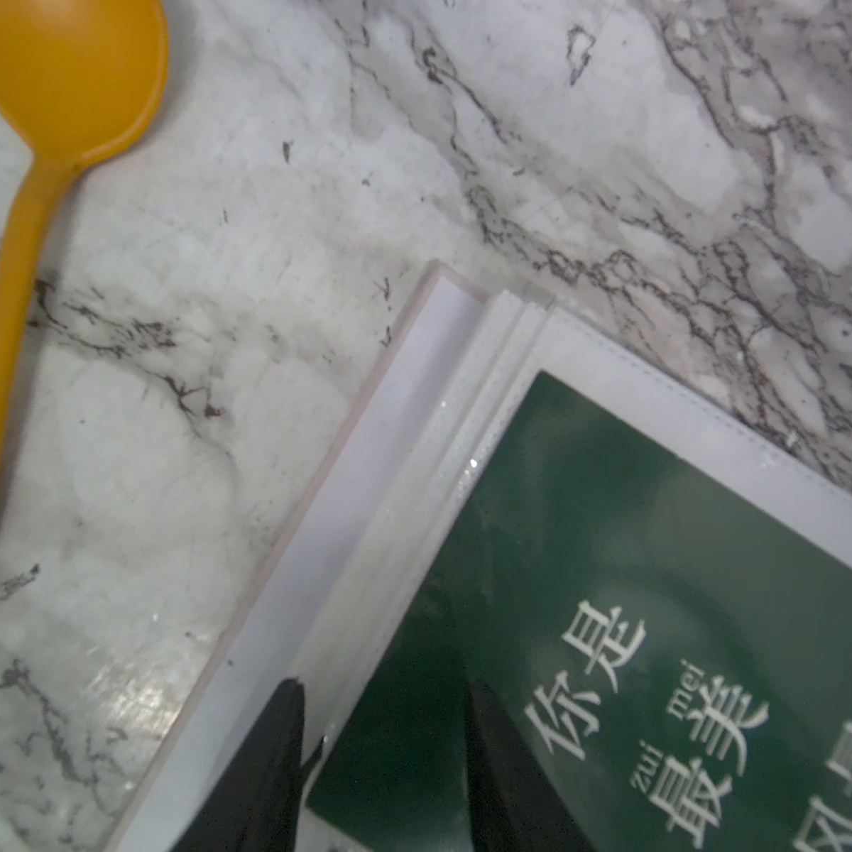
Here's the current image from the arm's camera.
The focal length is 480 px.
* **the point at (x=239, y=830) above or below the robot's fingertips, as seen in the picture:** Below
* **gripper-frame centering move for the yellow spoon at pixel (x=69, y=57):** Left 6.6 cm; up 10.9 cm
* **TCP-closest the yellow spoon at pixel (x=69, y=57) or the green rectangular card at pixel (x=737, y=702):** The green rectangular card
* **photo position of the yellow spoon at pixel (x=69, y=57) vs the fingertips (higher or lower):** Higher
